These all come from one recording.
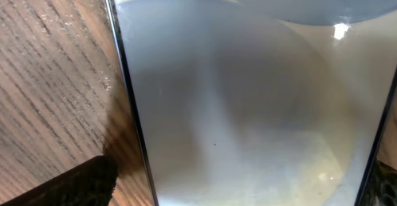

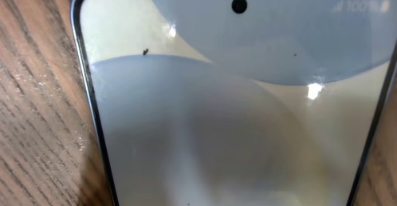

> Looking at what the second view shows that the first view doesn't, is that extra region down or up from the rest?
up
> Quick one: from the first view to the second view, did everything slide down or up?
down
